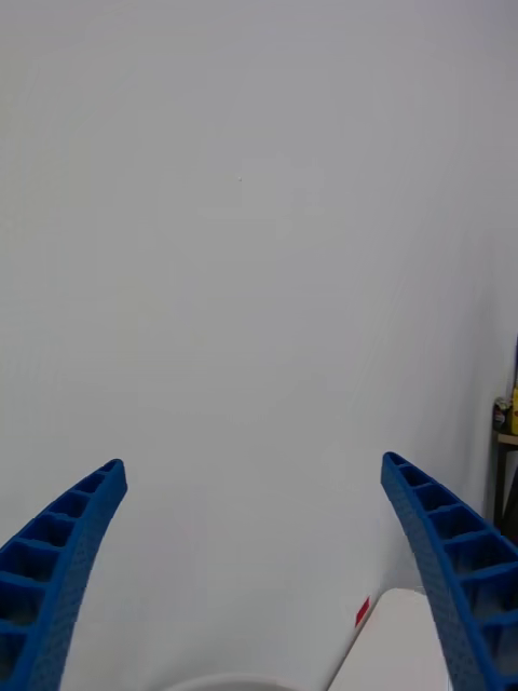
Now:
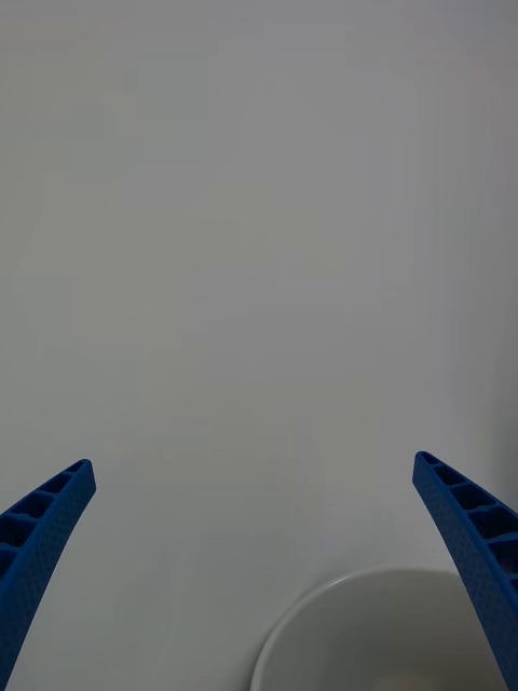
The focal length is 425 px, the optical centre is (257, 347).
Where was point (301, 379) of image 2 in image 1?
[177, 417]
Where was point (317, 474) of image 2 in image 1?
[181, 543]
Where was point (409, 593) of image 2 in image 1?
out of view
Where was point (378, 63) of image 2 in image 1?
[362, 17]
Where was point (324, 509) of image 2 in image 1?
[183, 587]
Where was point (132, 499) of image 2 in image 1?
out of view
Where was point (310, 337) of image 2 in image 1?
[201, 360]
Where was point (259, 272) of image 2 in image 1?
[134, 262]
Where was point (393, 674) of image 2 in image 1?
out of view
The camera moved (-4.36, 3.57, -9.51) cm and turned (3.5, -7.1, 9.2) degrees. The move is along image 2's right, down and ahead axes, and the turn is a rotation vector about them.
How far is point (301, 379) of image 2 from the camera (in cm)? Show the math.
Match in image 1: (177, 417)
Lens distortion: small
With the camera's turn undone = (177, 417) rotated by (-3.5, 7.1, -9.2) degrees = (244, 450)
Shift in y = 450 - 379 = 71 px
Pixels from centre = 450 - 347 = 103 px
Depth = (focal length · move down - pixels from centre · move ahead) / shift = (425 · 3.57 - 103 · (-9.51)) / 71 = (1517.25 - (-979.53)) / 71 = 2496.78 / 71 = 35.2 cm
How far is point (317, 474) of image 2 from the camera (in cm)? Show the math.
Match in image 1: (181, 543)
Lens distortion: small
With the camera's turn undone = (181, 543) rotated by (-3.5, 7.1, -9.2) degrees = (268, 579)
Shift in y = 579 - 474 = 105 px
Pixels from centre = 579 - 347 = 232 px
Depth = (focal length · move down - pixels from centre · move ahead) / shift = (425 · 3.57 - 232 · (-9.51)) / 105 = (1517.25 - (-2206.32)) / 105 = 3723.57 / 105 = 35.5 cm
